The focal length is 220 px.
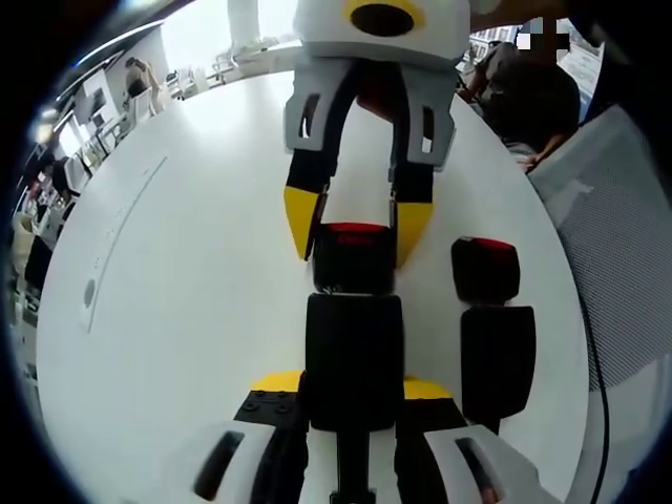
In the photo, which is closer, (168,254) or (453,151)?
(168,254)

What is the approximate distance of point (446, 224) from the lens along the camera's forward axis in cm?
17.2

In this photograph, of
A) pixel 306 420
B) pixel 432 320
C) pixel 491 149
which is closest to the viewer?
pixel 306 420

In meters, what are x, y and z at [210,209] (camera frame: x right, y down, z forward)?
(-0.124, -0.053, 0.170)

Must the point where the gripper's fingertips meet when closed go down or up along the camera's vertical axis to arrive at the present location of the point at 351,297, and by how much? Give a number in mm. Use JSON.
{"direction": "up", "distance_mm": 43}

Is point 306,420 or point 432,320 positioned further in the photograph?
point 432,320

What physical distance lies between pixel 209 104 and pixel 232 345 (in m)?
0.511

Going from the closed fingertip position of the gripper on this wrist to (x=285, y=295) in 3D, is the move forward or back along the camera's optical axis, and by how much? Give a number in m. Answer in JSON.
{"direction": "forward", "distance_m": 0.022}

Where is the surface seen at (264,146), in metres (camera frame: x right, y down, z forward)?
(-0.095, -0.139, 0.215)

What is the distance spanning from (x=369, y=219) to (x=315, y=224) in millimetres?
52

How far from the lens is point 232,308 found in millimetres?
131

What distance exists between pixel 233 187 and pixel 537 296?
0.300m

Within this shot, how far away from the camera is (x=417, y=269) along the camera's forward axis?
15.1 centimetres

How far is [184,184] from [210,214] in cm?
8.1

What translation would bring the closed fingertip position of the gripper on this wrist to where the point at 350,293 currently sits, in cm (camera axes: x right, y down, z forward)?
(-0.2, -4.4, 1.2)

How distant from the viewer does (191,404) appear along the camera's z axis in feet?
0.316

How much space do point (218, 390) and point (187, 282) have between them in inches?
3.24

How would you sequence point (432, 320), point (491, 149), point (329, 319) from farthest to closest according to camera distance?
point (491, 149) > point (432, 320) > point (329, 319)

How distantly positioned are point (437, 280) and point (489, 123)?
0.846 meters

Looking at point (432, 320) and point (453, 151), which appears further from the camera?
point (453, 151)

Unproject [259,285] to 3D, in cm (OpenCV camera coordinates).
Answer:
(-5.8, 1.2, 14.0)

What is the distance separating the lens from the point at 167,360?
0.352 feet

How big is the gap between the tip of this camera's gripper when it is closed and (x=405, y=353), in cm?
3.4

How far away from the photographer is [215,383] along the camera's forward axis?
10.6 centimetres

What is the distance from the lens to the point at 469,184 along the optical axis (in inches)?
7.92

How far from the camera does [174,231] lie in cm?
15.8

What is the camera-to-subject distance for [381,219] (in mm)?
169
